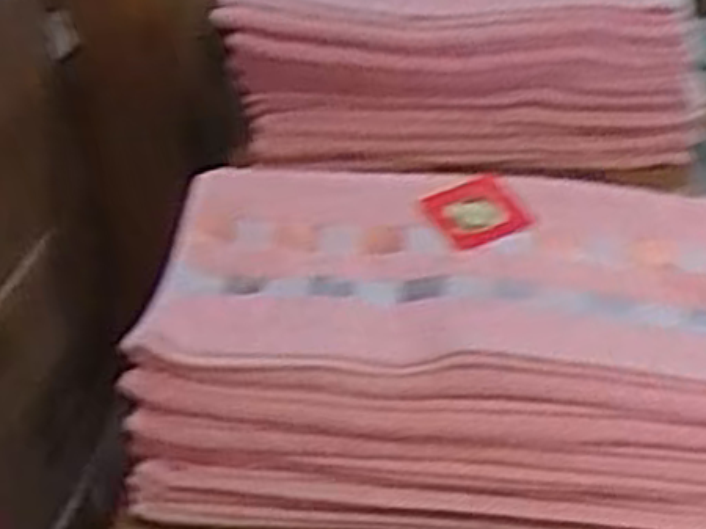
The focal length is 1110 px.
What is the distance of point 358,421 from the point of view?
553mm

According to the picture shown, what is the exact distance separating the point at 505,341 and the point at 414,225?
0.412 ft

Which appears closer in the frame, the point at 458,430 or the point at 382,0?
the point at 458,430

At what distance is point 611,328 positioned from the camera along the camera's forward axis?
54.7 cm

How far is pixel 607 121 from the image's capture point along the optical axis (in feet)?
2.754

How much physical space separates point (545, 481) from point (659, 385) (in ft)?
0.241

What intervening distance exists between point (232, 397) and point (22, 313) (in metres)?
0.374

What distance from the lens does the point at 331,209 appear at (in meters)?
0.655

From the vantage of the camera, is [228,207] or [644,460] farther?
[228,207]

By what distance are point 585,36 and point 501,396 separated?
1.177ft

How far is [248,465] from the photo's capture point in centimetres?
57.2

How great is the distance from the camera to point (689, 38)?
0.800 m

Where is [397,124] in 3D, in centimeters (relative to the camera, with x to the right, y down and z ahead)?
(3.4, -10.7, 85.9)

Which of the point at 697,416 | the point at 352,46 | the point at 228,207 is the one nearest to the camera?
the point at 697,416

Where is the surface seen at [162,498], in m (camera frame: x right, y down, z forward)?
(-0.100, 0.123, 0.579)

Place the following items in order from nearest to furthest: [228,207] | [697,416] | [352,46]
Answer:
1. [697,416]
2. [228,207]
3. [352,46]

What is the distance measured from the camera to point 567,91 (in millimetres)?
828

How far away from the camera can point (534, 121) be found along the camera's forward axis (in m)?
0.846

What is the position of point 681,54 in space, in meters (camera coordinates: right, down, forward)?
(0.232, -0.148, 0.799)

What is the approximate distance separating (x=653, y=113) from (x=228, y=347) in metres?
0.420

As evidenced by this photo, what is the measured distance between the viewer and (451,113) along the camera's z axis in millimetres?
849

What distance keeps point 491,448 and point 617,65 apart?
14.80 inches

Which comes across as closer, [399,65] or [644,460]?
[644,460]
